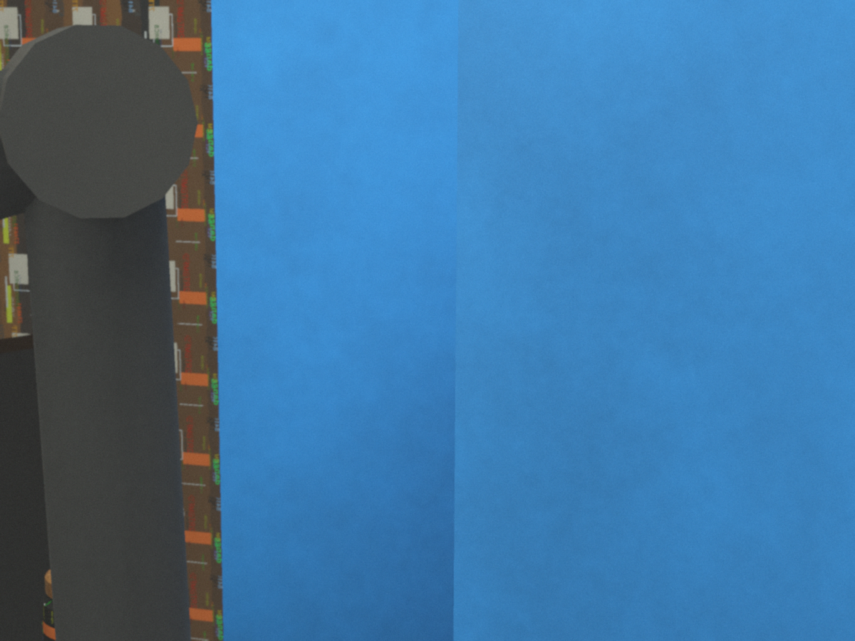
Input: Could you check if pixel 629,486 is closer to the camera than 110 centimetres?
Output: Yes
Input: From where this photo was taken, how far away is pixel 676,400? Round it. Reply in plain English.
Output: From where the picture was taken, pixel 676,400 is about 66 centimetres away.
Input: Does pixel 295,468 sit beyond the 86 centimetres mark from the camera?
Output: Yes
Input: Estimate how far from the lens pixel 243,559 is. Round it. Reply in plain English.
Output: From where the picture was taken, pixel 243,559 is about 116 centimetres away.
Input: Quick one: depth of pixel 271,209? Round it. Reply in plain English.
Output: Along the camera's viewing axis, pixel 271,209 is 111 centimetres out.
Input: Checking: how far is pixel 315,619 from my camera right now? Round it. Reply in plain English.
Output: The distance between the lens and pixel 315,619 is 115 centimetres.
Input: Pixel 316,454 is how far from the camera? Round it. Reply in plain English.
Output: Pixel 316,454 appears at a camera distance of 113 centimetres.
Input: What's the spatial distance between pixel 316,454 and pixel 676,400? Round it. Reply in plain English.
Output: Measured point to point, pixel 316,454 and pixel 676,400 are 51 centimetres apart.
